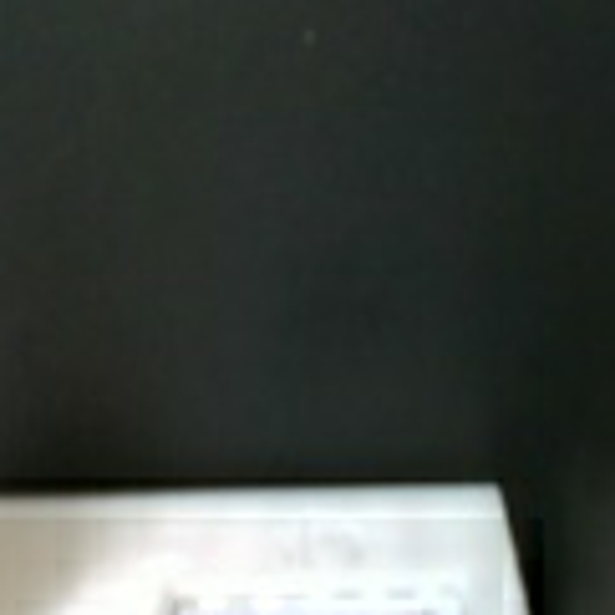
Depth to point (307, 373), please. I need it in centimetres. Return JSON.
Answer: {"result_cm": 8.6}
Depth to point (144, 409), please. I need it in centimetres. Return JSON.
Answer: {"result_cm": 8.8}
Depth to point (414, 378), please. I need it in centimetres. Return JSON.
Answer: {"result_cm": 8.5}
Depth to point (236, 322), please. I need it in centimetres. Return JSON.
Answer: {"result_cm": 8.6}
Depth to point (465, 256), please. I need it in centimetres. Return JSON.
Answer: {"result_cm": 8.3}
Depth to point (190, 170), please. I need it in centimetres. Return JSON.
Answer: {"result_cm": 8.4}
